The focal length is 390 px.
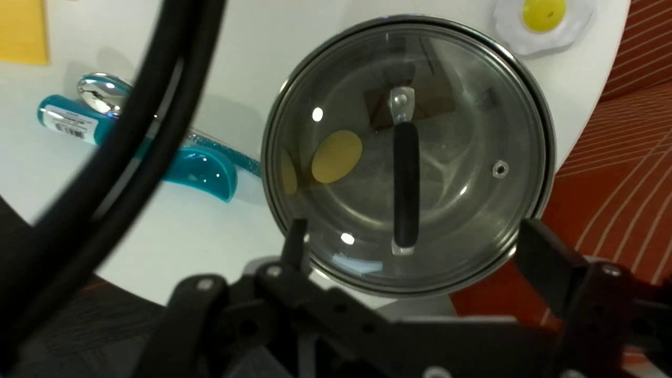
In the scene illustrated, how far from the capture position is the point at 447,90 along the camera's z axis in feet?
0.953

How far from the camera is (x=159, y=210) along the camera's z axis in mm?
365

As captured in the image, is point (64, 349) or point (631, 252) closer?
point (631, 252)

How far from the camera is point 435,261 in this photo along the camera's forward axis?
28.8 cm

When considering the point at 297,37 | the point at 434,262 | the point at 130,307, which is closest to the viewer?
the point at 434,262

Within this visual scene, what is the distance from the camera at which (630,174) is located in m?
0.374

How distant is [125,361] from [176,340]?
1533 millimetres

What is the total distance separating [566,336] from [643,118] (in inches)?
19.58

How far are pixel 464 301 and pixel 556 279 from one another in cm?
27.7

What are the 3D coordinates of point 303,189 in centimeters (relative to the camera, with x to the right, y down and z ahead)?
(-2.9, 0.0, 31.5)

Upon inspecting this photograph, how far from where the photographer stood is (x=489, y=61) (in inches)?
8.94

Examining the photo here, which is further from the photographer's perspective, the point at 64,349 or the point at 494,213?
the point at 64,349

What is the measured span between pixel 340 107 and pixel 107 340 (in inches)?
54.88

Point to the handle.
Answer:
(406,178)

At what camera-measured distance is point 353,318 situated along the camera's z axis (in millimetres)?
88

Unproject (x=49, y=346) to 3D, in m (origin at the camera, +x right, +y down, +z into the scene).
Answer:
(-1.001, 0.542, 1.332)

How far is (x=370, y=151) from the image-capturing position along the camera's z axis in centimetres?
33.1

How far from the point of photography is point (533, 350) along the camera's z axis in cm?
8.6
